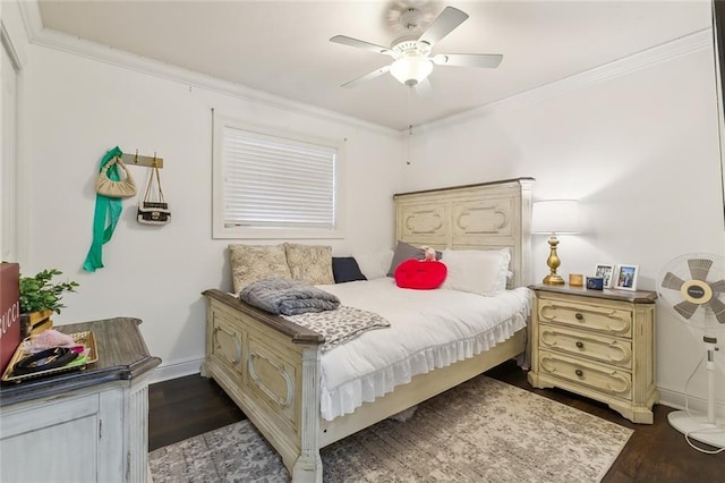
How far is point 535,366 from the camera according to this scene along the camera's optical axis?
8.80 ft

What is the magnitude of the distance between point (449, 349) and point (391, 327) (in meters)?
0.51

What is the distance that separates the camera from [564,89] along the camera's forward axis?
2922 mm

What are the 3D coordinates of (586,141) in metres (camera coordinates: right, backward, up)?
(1.89, -2.81, 0.85)

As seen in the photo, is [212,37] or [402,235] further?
[402,235]

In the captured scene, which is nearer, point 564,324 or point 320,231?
point 564,324

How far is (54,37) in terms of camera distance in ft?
7.36

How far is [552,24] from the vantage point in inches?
84.3

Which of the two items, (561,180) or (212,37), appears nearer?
(212,37)

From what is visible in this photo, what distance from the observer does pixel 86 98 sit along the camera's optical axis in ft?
7.84

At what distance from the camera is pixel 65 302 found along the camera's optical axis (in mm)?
2324

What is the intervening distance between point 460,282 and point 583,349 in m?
0.99

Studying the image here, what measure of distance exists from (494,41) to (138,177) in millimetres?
2818

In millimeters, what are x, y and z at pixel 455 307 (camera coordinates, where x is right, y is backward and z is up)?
(637, -2271, -451)

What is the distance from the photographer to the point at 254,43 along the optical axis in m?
2.37

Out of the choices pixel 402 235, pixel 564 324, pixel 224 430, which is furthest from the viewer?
pixel 402 235

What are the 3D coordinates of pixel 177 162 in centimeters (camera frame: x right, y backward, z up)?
(-153, -276, 65)

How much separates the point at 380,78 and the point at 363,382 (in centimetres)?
245

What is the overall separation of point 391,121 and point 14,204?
3399 mm

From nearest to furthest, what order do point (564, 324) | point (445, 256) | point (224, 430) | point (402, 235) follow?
point (224, 430), point (564, 324), point (445, 256), point (402, 235)

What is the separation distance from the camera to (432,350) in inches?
78.2

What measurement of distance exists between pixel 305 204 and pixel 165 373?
6.39 ft

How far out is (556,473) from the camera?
1.67 meters
